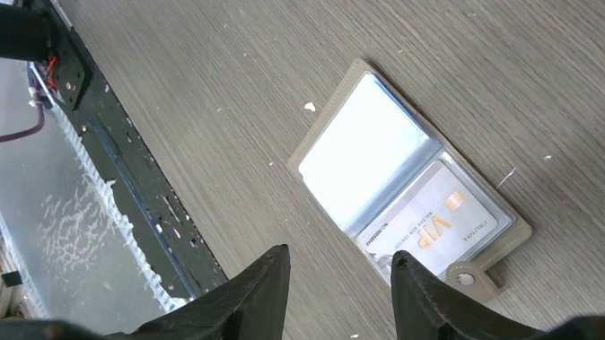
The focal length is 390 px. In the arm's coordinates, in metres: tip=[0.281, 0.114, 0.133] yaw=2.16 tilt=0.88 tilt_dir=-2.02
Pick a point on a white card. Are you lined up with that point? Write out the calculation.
White card: pixel (436, 222)
Going straight down, the gripper lands at: (435, 216)
Offset right in the image: about 0.001 m
Offset up in the image: about -0.003 m
Image right, in the arm's axes = (cos(yaw), sin(yaw)) = (cos(2.16), sin(2.16)) = (-0.556, 0.831)
Image up, in the arm's axes = (-sin(yaw), cos(yaw)) = (-0.831, -0.556)
Move = offset right * image right + offset up * image up = 0.001 * (-0.556, 0.831) + (-0.003) * (-0.831, -0.556) = (0.002, 0.002) m
New position = tip + move = (0.281, 0.114) + (0.002, 0.002) = (0.283, 0.116) m
Length of the move = sqrt(0.002^2 + 0.002^2) = 0.003 m
Lined up (within 0.02 m)? 0.003 < 0.02, so yes
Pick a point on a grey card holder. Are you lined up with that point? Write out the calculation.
Grey card holder: pixel (405, 196)
Going straight down, the gripper lands at: (435, 216)
Offset right in the image: about -0.020 m
Offset up in the image: about 0.011 m
Image right, in the arm's axes = (cos(yaw), sin(yaw)) = (cos(2.16), sin(2.16)) = (-0.556, 0.831)
Image up, in the arm's axes = (-sin(yaw), cos(yaw)) = (-0.831, -0.556)
Move = offset right * image right + offset up * image up = -0.020 * (-0.556, 0.831) + 0.011 * (-0.831, -0.556) = (0.002, -0.023) m
New position = tip + move = (0.281, 0.114) + (0.002, -0.023) = (0.283, 0.091) m
Length of the move = sqrt(0.002^2 + (-0.023)^2) = 0.023 m
Lined up (within 0.02 m)? 0.023 >= 0.02, so no
